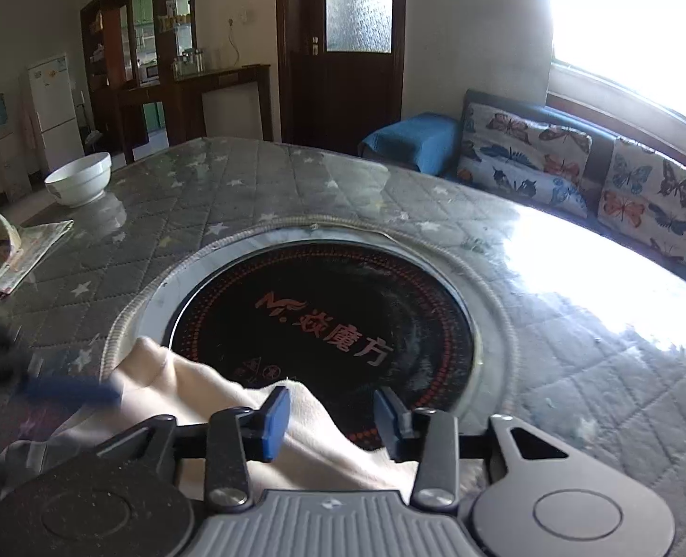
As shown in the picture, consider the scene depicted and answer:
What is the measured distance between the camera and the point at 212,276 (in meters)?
0.308

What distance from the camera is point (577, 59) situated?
5.250ft

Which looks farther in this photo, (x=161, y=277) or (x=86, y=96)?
(x=86, y=96)

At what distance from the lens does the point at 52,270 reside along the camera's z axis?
314 millimetres

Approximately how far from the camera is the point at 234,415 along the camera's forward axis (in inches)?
3.60

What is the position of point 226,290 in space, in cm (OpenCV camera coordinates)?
(-10.1, 0.9, 29.2)

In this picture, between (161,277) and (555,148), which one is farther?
(555,148)

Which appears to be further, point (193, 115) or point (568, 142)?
point (193, 115)

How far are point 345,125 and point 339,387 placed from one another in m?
2.271

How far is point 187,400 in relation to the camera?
0.583 feet

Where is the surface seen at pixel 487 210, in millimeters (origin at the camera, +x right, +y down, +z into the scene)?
(186, -90, 423)

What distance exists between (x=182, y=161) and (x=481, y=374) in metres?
0.608

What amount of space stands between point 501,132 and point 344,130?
1151 mm

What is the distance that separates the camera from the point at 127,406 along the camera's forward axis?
0.527ft

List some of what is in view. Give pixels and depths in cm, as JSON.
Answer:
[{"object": "tabletop", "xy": [284, 181], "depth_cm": 47.8}, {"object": "white bowl", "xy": [79, 179], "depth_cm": 43.2}, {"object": "round black cooktop", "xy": [332, 313], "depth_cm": 27.1}]

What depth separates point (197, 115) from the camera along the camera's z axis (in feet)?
7.558

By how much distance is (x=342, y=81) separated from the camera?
6.788 ft

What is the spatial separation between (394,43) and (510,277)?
1863mm
